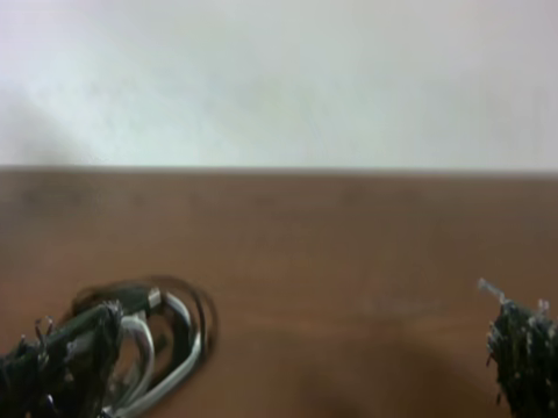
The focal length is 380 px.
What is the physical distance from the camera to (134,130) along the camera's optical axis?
670 millimetres

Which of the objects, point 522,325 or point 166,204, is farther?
point 166,204

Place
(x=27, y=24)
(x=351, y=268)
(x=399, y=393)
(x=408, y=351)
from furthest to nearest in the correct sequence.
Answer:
(x=27, y=24), (x=351, y=268), (x=408, y=351), (x=399, y=393)

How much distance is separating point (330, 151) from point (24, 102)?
54.2 centimetres

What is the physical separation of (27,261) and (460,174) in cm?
64.2

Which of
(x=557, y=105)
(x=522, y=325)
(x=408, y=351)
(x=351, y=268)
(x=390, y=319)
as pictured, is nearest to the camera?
(x=522, y=325)

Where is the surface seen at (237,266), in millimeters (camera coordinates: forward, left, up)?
(453, 48, -69)

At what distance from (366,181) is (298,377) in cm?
36.4

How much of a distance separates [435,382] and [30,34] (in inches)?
29.14

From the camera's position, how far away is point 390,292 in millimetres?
397

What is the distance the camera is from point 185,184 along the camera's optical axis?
0.648 meters

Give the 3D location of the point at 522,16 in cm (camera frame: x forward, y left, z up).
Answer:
(48.4, -32.6, 25.7)

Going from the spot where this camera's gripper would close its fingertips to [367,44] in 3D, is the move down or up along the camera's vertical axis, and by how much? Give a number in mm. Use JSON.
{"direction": "up", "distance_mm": 272}

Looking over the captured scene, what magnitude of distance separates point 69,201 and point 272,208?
33.6cm

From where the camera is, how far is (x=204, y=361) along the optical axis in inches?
13.50

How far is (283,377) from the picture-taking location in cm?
32.1

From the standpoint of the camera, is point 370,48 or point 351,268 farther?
point 370,48

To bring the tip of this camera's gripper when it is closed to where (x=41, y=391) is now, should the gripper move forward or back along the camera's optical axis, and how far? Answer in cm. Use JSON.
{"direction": "back", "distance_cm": 2.1}

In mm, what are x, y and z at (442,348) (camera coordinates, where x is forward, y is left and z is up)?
(331, -147, -126)

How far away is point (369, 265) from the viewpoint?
1.425 ft

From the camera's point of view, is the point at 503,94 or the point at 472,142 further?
the point at 472,142

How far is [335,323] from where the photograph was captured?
36.6cm

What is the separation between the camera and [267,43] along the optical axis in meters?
0.559

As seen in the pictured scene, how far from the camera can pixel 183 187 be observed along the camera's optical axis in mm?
636

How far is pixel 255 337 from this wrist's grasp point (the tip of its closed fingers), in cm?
28.2

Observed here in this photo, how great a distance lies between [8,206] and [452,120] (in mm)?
717

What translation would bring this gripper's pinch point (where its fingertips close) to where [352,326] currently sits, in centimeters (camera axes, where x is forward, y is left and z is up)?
(26.7, -6.7, -8.0)
